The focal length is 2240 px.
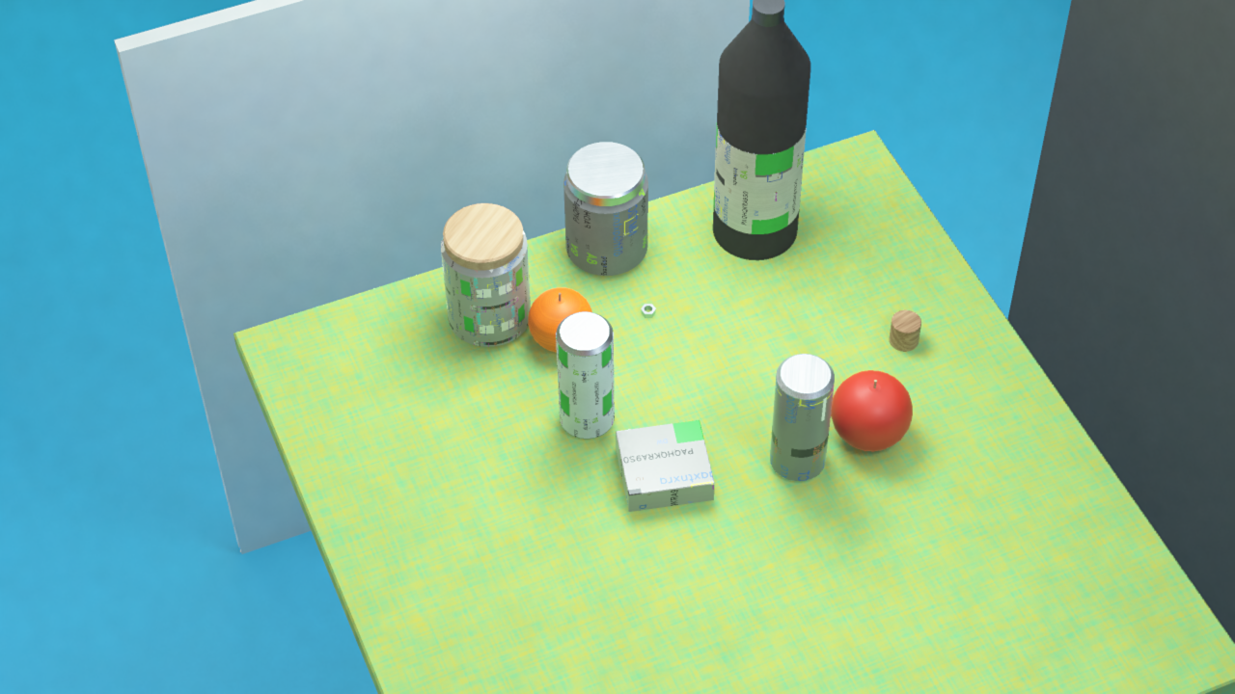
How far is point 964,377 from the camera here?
7.189 ft

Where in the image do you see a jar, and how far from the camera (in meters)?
(485, 275), 2.131 meters

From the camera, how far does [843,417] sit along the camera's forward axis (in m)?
2.096

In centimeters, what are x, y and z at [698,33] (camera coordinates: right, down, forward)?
(9.6, -37.6, 267.9)

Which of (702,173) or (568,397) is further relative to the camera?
(702,173)

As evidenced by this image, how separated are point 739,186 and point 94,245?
1.535m

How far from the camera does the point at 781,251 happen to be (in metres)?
2.290

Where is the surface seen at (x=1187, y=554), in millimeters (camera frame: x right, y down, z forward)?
(649, 237, 2551)

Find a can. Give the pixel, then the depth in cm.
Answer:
(801,416), 203.1 cm

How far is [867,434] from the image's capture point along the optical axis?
6.855 feet

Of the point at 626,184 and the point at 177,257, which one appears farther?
the point at 177,257

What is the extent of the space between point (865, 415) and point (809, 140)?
5.045 ft

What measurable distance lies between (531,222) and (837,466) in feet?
2.627

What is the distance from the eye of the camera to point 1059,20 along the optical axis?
3.742m

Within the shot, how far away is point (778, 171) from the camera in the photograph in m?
2.191

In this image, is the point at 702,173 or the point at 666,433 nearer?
the point at 666,433

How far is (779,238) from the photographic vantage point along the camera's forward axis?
7.454 ft

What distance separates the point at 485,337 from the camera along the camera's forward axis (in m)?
2.201

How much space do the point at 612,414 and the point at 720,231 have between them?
0.851 ft
